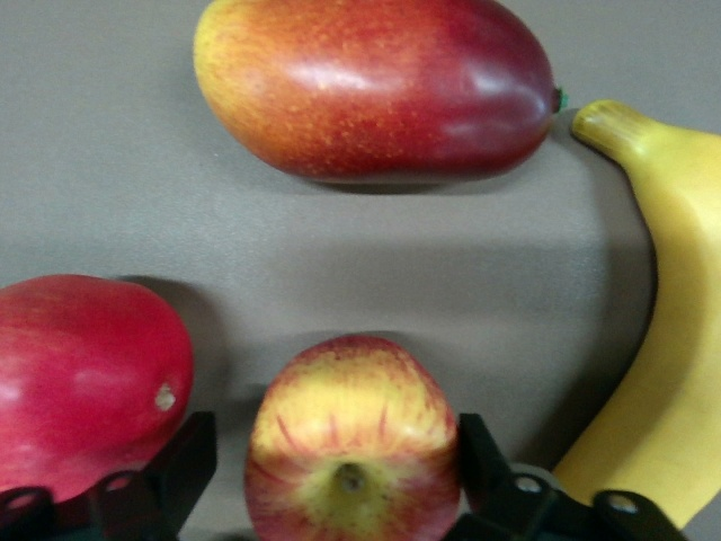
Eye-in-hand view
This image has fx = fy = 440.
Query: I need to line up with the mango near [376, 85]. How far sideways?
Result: right: 1.4 centimeters
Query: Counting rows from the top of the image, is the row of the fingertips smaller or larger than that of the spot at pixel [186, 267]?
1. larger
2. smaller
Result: 1
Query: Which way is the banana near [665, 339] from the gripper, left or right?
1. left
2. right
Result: 2
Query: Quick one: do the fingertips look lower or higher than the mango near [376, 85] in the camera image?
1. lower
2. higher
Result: 1
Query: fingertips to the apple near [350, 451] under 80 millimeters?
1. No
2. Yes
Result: 2
